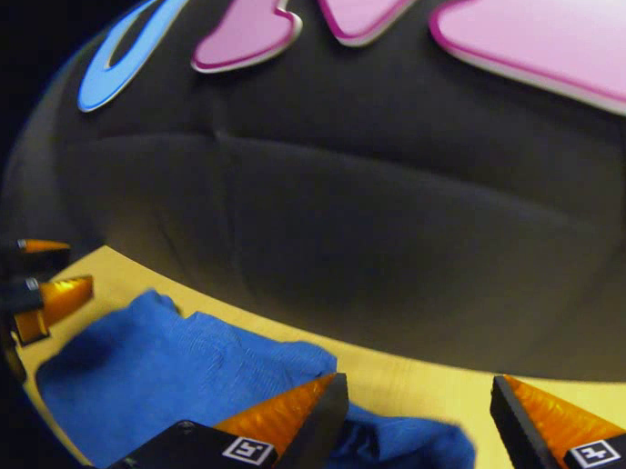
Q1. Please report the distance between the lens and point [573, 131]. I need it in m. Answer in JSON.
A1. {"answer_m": 0.112}

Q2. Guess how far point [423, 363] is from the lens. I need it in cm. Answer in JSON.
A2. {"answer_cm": 26.3}

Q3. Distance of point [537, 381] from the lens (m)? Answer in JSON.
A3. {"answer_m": 0.207}

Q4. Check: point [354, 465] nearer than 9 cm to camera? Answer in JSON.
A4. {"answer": false}

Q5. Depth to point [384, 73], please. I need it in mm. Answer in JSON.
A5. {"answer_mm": 156}

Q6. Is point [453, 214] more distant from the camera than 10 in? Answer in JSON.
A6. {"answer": false}

